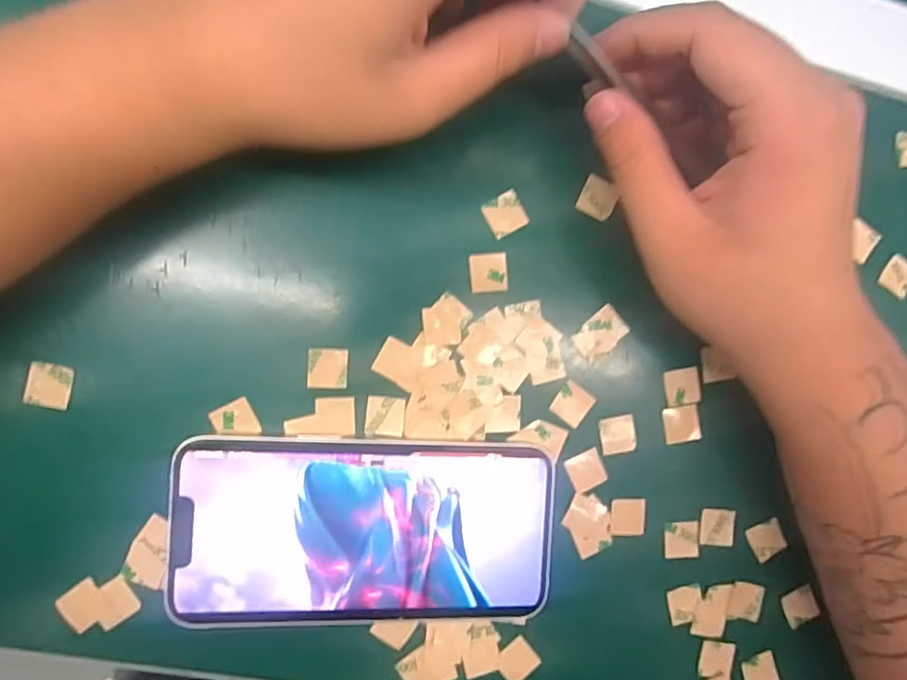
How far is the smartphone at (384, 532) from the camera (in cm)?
23.0
